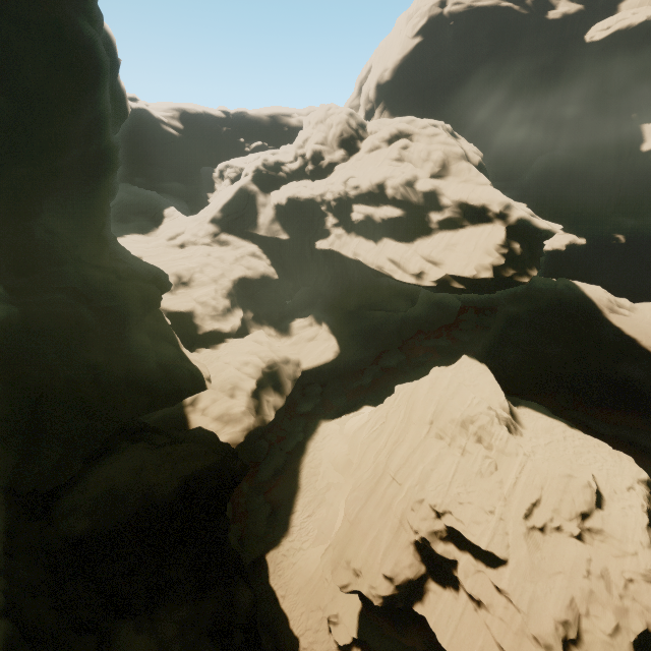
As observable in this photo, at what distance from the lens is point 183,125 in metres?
55.7

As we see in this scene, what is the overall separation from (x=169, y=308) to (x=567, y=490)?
3042 cm

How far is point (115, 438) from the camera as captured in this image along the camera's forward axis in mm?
14742

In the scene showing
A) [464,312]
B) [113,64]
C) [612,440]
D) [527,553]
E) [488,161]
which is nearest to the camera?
[527,553]

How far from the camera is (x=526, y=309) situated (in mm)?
35562

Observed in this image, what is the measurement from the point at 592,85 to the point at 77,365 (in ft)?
270

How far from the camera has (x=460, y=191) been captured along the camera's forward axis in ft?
99.6

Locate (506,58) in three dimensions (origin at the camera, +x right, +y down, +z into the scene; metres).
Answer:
(32.88, -48.63, 59.28)

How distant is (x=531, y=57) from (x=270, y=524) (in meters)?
81.9

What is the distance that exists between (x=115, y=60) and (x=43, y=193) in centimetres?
1467

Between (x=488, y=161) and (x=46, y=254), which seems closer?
(x=46, y=254)

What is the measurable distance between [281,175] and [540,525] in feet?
143

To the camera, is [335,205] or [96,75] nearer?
[96,75]

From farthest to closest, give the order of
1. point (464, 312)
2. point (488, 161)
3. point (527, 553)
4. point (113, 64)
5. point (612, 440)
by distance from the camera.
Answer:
point (488, 161) > point (464, 312) > point (612, 440) > point (113, 64) > point (527, 553)

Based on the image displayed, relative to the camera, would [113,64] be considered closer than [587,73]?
Yes

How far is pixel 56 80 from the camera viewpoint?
1412 cm

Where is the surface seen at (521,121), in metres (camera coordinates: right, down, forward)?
(36.86, -38.40, 61.28)

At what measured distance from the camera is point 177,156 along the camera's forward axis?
55156 millimetres

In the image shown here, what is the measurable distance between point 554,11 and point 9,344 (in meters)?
88.9

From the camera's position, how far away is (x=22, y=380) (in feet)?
40.8

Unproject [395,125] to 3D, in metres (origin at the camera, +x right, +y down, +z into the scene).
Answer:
(7.88, -22.61, 36.81)

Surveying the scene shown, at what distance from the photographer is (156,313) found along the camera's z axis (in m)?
20.2

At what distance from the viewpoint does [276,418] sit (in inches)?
1115
